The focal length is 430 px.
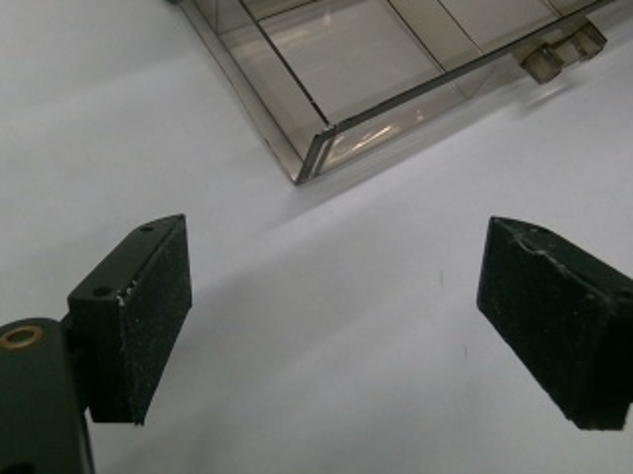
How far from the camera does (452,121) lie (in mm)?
163

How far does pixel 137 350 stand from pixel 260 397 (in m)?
0.055

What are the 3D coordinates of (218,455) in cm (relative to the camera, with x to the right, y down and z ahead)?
(-2.5, 5.6, 10.9)

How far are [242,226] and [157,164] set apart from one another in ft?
0.112

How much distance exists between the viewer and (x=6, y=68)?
0.136 m

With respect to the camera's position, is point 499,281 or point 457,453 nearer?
point 499,281

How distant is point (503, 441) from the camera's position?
0.406 ft

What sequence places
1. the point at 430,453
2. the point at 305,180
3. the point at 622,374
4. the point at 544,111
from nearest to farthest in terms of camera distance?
the point at 622,374
the point at 430,453
the point at 305,180
the point at 544,111

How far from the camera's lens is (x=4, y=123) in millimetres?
129

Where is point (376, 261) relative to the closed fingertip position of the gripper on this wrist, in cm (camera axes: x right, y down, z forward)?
(1.5, 0.6, 2.5)

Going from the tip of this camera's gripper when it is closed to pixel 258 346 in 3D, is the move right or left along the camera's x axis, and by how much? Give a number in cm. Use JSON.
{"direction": "left", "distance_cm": 2.0}

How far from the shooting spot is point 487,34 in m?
0.182

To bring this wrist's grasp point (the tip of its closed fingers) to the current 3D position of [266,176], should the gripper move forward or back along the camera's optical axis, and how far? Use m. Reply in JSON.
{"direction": "forward", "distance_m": 0.028}

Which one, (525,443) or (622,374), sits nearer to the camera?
(622,374)

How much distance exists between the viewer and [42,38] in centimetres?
14.3

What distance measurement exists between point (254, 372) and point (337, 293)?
0.110ft

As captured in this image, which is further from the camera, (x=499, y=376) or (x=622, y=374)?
(x=499, y=376)

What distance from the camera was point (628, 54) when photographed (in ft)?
0.639

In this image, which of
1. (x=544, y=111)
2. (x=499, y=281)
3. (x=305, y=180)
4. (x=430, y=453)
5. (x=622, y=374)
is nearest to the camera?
(x=622, y=374)

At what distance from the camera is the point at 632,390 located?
0.220 ft

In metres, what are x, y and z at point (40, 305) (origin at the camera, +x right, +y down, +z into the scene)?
(-0.076, 0.019, 0.113)

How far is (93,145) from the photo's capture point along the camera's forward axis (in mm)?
133

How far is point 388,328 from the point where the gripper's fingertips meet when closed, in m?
0.036

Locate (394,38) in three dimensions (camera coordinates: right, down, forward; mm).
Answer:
(31, -79, 172)

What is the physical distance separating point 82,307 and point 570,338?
0.077 m

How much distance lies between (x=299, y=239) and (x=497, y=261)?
0.062 m

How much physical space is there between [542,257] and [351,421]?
2.75 inches
